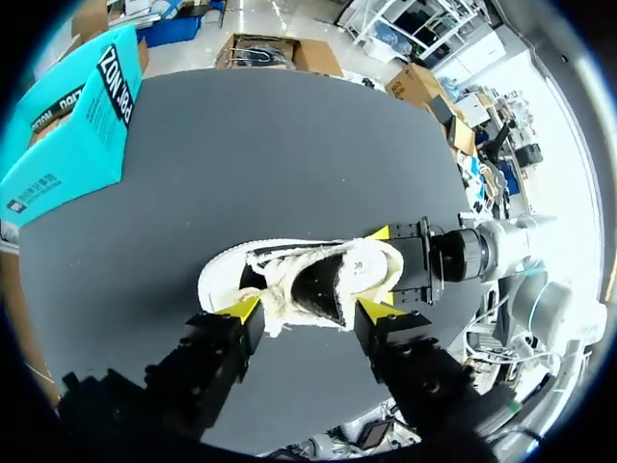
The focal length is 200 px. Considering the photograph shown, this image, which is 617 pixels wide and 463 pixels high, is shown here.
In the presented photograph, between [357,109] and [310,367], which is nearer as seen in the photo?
[310,367]

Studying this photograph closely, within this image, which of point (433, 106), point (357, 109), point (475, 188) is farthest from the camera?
point (433, 106)

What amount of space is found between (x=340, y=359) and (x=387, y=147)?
39.8cm

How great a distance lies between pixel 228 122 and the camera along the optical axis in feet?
0.851

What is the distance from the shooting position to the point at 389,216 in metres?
0.338

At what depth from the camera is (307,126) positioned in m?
0.309

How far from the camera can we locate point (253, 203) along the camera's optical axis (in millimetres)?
253

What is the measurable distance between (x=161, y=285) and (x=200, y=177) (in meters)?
0.146

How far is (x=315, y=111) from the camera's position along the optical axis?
1.065 feet

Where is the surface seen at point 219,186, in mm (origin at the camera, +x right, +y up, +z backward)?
(-117, 51, -239)

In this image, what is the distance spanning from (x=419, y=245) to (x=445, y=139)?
1.471ft

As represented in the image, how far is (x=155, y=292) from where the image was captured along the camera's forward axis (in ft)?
0.604

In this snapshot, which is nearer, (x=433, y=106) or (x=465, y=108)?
(x=433, y=106)

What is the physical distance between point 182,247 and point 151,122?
206 mm

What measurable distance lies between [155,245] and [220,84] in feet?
0.919

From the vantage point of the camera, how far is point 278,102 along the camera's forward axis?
0.980ft

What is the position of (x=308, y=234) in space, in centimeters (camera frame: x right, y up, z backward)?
(-0.2, -1.1, -27.4)

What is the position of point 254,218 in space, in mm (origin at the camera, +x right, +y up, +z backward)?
(-71, 10, -250)

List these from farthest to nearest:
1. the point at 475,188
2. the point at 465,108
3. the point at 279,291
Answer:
the point at 465,108
the point at 475,188
the point at 279,291

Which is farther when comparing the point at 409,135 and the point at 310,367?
the point at 409,135

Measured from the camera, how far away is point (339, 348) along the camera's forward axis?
0.258m

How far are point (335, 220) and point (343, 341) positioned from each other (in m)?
0.181

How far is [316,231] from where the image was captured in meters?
0.279
